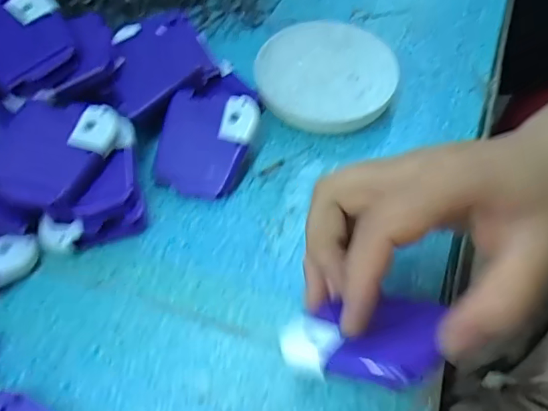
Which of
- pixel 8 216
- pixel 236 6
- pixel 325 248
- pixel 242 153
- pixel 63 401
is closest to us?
pixel 325 248

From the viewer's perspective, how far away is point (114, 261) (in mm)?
276

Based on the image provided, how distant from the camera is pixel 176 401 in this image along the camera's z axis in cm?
23.7

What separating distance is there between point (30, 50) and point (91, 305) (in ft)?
0.47

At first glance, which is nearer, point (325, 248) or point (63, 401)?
point (325, 248)

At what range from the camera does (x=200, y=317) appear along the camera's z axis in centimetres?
25.8

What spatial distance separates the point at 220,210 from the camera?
0.972ft

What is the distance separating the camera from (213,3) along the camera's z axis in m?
0.39

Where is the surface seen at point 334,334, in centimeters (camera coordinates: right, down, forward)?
(2.5, 5.2, 20.1)

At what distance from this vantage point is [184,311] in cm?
26.0

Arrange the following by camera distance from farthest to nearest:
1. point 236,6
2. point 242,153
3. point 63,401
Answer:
point 236,6
point 242,153
point 63,401

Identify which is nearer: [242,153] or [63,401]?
[63,401]

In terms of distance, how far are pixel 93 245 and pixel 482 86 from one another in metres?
0.27

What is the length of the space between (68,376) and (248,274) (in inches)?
3.82

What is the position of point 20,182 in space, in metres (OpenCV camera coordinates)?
(-0.129, -0.012, 0.277)

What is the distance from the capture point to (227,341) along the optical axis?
250 mm

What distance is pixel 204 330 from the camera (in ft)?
0.83

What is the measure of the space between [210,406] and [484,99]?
261mm

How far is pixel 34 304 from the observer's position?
0.27 metres

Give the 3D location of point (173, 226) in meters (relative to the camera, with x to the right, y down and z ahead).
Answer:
(-0.056, 0.012, 0.291)

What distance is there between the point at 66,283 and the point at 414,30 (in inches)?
11.56

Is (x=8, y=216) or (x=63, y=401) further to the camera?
(x=8, y=216)

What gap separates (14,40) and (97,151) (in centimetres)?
8.6
